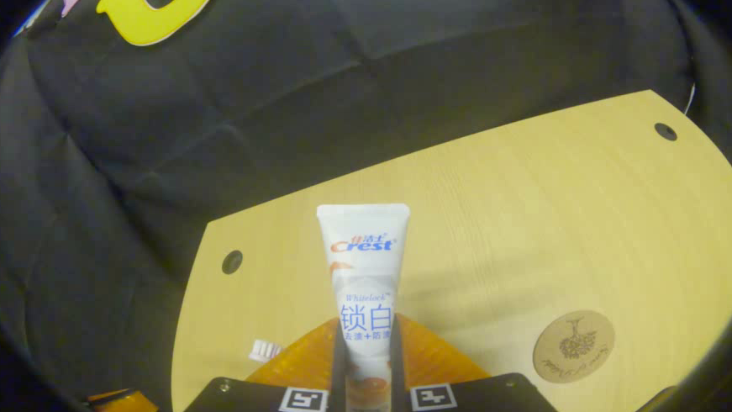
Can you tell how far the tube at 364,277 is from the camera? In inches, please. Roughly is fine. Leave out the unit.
5
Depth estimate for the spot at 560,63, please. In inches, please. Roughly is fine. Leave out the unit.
13
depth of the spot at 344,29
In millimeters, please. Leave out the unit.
327
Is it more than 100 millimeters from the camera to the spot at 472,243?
Yes
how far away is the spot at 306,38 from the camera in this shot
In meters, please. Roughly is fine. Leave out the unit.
0.34
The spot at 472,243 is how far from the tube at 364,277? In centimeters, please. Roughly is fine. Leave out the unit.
23
